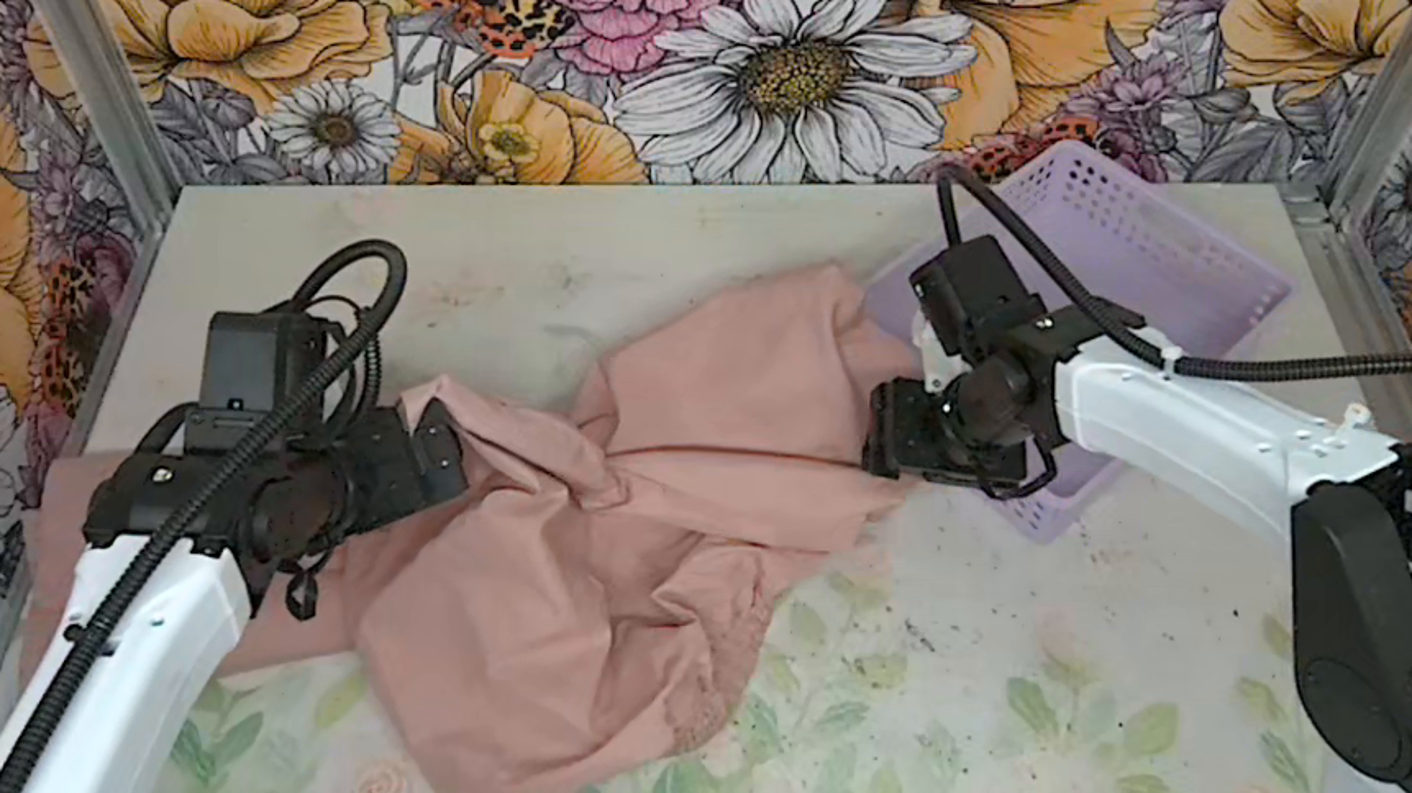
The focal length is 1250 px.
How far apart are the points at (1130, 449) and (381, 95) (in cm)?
80.3
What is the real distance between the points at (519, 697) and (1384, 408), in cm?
77.8
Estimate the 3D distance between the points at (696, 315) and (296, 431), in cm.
46.0
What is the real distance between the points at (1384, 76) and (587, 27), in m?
0.746
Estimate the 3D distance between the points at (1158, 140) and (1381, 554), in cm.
80.2
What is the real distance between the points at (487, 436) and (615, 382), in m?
0.204
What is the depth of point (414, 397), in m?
0.760
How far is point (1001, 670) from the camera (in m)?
0.926
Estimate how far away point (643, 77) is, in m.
1.169
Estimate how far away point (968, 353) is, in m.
0.805
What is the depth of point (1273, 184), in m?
1.275
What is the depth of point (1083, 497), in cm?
92.7
